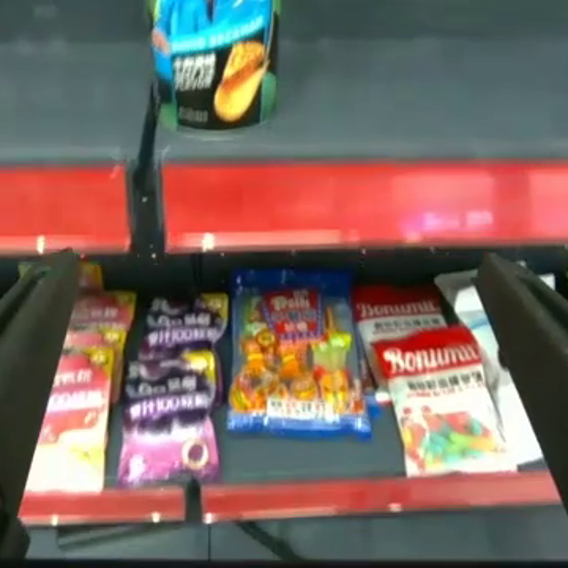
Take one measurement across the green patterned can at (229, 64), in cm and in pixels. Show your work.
Actual span: about 5.7 cm
Edge pixels: (155, 64), (275, 64)
Span in pixels = 275 - 155 = 120 px
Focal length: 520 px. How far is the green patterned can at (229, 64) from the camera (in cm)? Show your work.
Depth = focal length * actual span / span in pixels = 520 * 5.7 / 120 = 24.7 cm
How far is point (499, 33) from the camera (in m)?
0.359
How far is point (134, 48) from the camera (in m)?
0.334
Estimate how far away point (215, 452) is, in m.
0.566
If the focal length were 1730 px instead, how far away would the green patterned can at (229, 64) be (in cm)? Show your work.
Depth = focal length * actual span / span in pixels = 1730 * 5.7 / 120 = 82.2 cm
